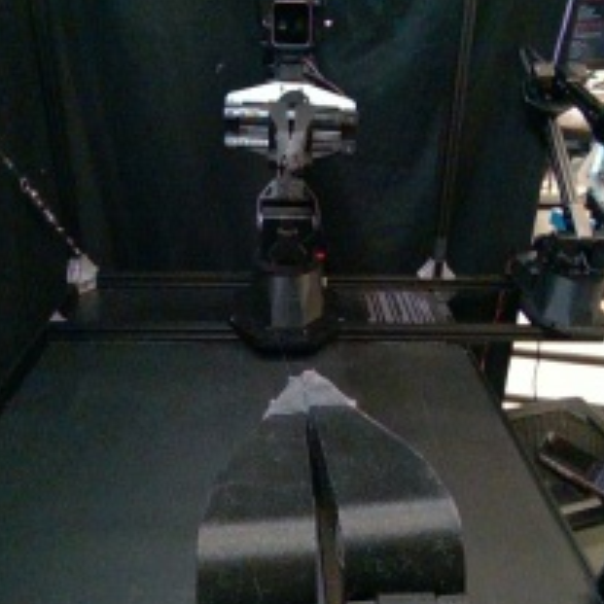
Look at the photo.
Find the depth of the surface at column 544, row 564. (Unit: centimeters) Format: JSON
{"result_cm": 48.3}
Find the depth of the surface at column 112, row 290. (Unit: centimeters) Format: JSON
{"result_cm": 90.9}
Find the depth of the surface at column 512, row 281. (Unit: centimeters) Format: JSON
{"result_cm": 96.1}
Find the depth of the surface at column 477, row 176. (Unit: centimeters) Format: JSON
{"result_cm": 95.3}
